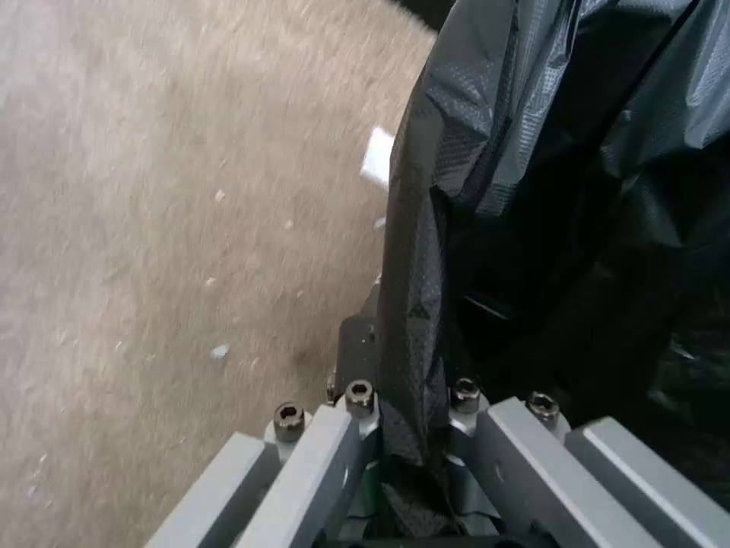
the point at (343, 253) range from camera (cm) ... 38
distance from camera to the point at (166, 327) (cm) ... 31
the point at (35, 236) distance from viewpoint (cm) ... 29
measured depth of the point at (48, 287) (cm) ... 29
measured depth of the point at (107, 361) (cm) ... 29
